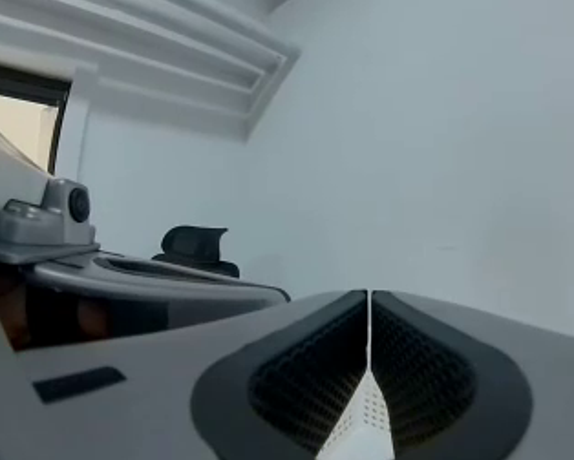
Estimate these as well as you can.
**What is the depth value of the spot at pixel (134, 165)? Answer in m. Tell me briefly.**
The depth of the spot at pixel (134, 165) is 1.455 m.

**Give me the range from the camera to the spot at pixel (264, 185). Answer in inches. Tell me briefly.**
The z-distance from the camera to the spot at pixel (264, 185) is 62.2 in.

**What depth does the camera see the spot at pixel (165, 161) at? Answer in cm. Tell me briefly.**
The spot at pixel (165, 161) appears at a camera distance of 154.1 cm.

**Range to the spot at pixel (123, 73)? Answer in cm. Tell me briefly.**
The camera sees the spot at pixel (123, 73) at a depth of 134.1 cm.

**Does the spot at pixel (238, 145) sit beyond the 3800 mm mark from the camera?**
No.

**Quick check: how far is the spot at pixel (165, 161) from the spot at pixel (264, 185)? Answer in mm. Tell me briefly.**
distance from the spot at pixel (165, 161) to the spot at pixel (264, 185) is roughly 567 mm

